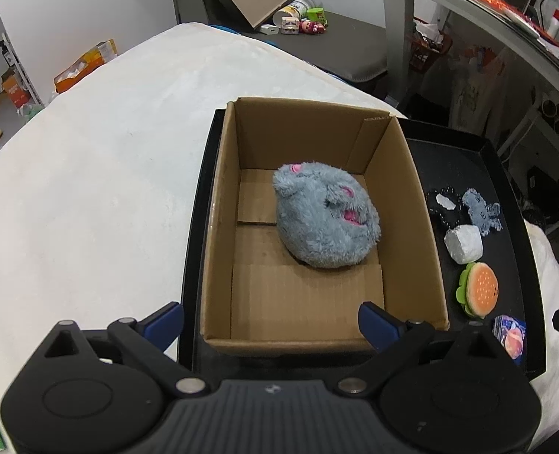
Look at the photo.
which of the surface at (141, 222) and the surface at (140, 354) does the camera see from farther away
the surface at (141, 222)
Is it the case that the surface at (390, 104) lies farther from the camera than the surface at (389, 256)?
yes
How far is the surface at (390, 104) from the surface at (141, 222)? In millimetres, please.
675 millimetres
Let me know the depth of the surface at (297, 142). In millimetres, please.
264 millimetres
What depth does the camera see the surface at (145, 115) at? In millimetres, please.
359 millimetres
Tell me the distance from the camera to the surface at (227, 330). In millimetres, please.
206 millimetres
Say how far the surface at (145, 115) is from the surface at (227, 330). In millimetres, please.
336 millimetres
